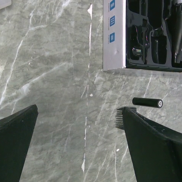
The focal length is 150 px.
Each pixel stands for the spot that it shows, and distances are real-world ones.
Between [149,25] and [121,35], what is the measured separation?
0.082 m

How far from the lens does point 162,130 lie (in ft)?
0.295

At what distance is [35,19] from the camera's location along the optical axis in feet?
0.762

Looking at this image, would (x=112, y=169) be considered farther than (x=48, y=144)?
Yes

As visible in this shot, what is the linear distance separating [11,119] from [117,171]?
30.8 centimetres

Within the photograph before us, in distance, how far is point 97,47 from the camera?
295mm

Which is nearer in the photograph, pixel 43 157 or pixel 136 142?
pixel 136 142

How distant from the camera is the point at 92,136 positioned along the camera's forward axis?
0.973 feet

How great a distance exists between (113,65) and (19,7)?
17.6cm

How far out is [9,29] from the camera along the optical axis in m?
0.214

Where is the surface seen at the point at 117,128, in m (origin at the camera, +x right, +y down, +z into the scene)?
(0.059, 0.083, 0.328)

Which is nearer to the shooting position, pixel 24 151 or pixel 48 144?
pixel 24 151

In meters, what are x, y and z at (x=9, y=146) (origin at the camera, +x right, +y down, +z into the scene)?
(-0.053, 0.036, 0.094)

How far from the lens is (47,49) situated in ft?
0.801

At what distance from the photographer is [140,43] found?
279 millimetres

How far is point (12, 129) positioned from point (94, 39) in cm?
23.8

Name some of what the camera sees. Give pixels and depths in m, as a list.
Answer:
- guard (118, 117): 0.328 m
- cylinder (147, 102): 0.313 m

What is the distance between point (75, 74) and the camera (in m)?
0.272
